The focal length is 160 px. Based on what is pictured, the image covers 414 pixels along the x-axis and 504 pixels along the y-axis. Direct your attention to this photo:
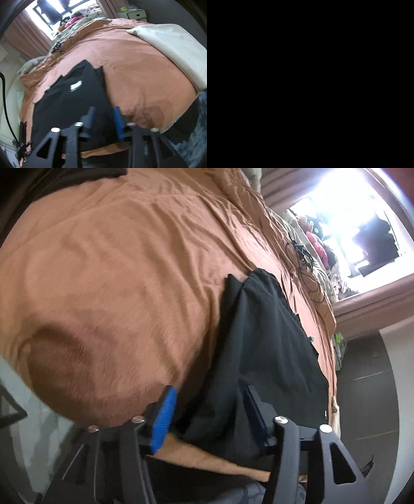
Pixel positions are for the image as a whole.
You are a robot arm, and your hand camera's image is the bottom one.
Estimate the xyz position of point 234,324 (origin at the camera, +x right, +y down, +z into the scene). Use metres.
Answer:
(0.029, -0.026, 0.172)

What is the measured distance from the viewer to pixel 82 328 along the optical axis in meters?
0.091

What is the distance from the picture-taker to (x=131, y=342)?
0.117m

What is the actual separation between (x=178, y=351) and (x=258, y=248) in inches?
18.56

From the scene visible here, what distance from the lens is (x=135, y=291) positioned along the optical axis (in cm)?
12.8

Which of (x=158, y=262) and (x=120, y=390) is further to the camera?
(x=158, y=262)

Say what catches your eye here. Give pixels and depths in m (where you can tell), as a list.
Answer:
- rust-orange bedspread (116,284): 0.117 m
- window (349,219)

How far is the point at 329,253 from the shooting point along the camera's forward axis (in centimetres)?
112.8

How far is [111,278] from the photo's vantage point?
11.4 centimetres

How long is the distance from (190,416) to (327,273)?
188.6 cm

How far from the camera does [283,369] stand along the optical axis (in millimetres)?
200

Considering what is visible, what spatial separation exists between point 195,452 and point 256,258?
447 millimetres

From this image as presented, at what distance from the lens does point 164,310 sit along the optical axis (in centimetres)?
14.4

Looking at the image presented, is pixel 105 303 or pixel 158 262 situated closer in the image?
pixel 105 303

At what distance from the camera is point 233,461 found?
127 mm

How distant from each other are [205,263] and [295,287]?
0.522m

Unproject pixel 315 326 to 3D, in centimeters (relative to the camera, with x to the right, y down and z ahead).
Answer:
(51.8, -10.3, 63.6)

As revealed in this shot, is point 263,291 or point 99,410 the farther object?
point 263,291
